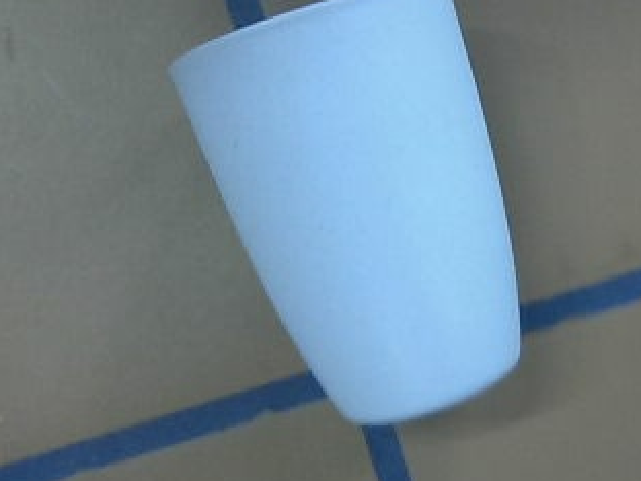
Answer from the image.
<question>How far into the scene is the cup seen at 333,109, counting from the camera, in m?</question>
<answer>About 0.227 meters</answer>
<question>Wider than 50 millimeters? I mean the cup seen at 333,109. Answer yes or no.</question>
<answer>Yes</answer>
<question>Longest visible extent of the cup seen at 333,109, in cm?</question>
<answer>About 10.5 centimeters</answer>
